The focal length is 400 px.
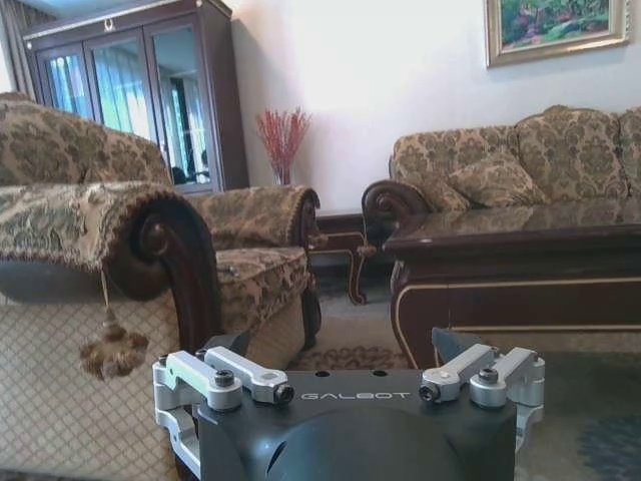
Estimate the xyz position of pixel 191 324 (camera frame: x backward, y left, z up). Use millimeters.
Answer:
(-822, 272, -163)

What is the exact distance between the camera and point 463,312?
2.661 feet

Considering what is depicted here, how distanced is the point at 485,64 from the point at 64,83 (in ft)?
10.027

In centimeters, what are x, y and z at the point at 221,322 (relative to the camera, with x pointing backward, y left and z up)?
(-94.7, 24.1, -18.3)

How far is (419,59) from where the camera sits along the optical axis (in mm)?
2683

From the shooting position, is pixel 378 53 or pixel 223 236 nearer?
pixel 223 236

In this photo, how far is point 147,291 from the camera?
710 mm

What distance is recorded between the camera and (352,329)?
1.810 metres

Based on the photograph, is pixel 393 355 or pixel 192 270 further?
pixel 393 355

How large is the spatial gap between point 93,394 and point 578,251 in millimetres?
1010

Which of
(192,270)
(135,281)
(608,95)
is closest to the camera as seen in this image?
(135,281)

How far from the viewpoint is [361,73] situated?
2.791 meters

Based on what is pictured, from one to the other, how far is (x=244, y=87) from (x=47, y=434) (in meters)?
2.717

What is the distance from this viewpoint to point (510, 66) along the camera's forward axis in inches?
100.43

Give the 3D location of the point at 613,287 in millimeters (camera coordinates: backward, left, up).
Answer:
(-732, -544, -77)

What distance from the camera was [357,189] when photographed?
2878mm

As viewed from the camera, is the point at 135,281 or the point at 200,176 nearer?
the point at 135,281

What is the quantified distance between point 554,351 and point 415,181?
3.372ft

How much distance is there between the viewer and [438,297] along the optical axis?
82.0 cm

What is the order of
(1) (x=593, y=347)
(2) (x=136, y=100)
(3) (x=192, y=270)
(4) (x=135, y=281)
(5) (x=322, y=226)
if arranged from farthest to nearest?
1. (2) (x=136, y=100)
2. (5) (x=322, y=226)
3. (1) (x=593, y=347)
4. (3) (x=192, y=270)
5. (4) (x=135, y=281)

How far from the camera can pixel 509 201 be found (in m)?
1.925

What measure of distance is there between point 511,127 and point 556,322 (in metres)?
1.960

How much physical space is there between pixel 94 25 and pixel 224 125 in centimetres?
116.6
